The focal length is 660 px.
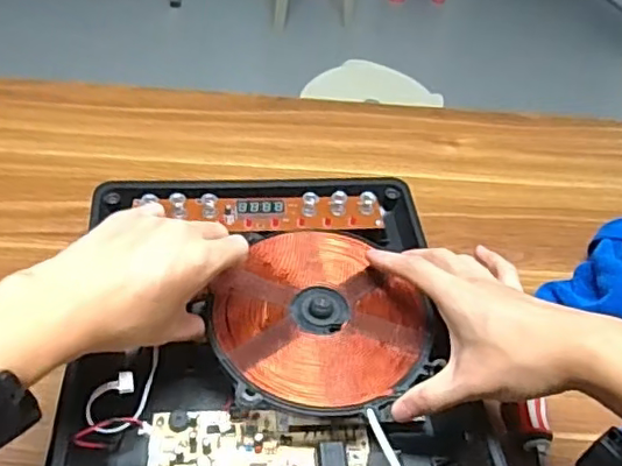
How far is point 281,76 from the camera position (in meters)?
2.704

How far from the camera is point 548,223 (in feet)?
2.192

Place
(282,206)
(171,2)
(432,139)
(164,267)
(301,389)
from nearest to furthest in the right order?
(164,267), (301,389), (282,206), (432,139), (171,2)

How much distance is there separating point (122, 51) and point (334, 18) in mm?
876

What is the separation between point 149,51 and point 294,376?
2318mm

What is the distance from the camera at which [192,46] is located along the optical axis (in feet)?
8.426

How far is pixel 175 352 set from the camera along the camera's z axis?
522 millimetres

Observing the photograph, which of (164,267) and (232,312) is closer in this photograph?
(164,267)

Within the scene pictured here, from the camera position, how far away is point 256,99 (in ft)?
2.584

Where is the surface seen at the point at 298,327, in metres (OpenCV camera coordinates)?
(-0.009, 0.066, 0.462)

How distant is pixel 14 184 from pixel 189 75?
2.053 m

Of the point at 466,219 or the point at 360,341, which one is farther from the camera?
the point at 466,219

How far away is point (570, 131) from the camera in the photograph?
0.787 meters

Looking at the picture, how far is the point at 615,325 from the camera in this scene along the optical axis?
0.378 meters

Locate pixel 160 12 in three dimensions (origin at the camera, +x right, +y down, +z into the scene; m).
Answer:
(-0.566, -0.828, 2.482)

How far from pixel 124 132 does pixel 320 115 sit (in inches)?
8.72

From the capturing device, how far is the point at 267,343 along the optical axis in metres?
0.450

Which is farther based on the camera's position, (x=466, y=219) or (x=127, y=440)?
(x=466, y=219)

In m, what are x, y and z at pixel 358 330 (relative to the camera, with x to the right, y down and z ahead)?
(0.033, 0.068, 0.464)

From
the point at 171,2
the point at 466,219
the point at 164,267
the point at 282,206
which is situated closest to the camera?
the point at 164,267

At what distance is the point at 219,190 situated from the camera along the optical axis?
0.558 m

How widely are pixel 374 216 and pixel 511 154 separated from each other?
0.257 metres

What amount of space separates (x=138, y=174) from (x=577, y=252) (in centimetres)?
43.4
